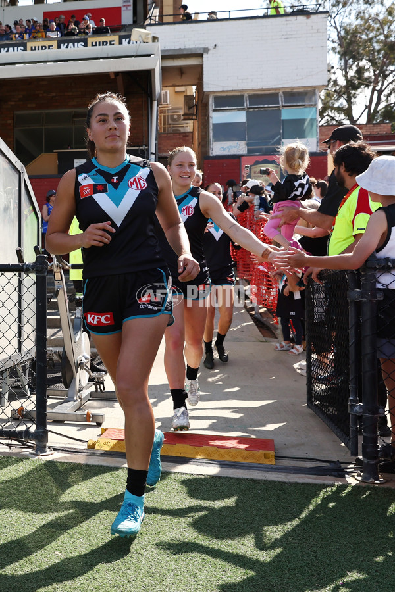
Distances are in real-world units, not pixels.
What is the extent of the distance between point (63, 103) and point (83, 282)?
15534 millimetres

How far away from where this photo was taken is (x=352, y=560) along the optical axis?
2.20 meters

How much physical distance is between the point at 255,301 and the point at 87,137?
758 cm

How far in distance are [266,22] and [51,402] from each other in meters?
16.3

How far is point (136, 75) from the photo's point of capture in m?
14.7

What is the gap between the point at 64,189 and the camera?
2564mm

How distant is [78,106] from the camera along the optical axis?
16516 millimetres

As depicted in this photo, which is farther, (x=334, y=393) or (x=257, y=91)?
(x=257, y=91)

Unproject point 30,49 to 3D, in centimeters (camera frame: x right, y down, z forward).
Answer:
(-462, -683, 1438)

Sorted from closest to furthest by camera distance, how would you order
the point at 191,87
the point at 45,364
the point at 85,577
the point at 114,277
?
the point at 85,577 < the point at 114,277 < the point at 45,364 < the point at 191,87

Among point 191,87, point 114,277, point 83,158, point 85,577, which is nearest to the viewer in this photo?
point 85,577

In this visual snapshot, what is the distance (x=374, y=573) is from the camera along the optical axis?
211 cm

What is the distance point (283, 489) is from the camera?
9.64 ft

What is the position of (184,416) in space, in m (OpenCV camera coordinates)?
(-0.10, 0.90, 3.85)

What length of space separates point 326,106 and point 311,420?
101ft

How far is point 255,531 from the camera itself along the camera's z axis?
2.46 m

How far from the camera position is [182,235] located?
9.43ft

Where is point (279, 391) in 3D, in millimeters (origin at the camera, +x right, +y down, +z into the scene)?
(824, 964, 5223)

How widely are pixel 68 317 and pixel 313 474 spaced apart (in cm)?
243

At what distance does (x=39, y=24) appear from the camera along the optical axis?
693 inches

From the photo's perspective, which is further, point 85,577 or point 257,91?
point 257,91

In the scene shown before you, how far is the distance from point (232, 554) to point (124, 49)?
45.0 ft
